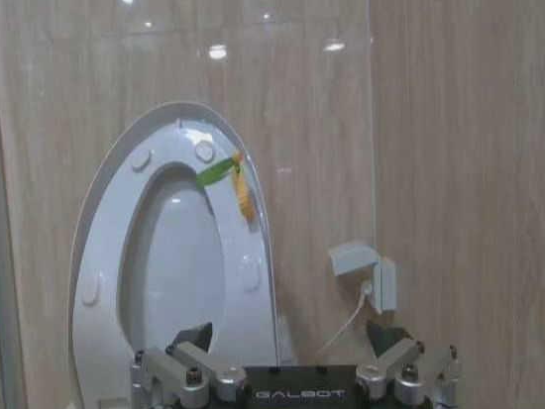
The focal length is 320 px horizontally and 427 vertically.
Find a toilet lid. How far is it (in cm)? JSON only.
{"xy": [170, 258], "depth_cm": 65.3}
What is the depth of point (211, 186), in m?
0.619
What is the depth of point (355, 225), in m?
0.948
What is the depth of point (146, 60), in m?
0.904
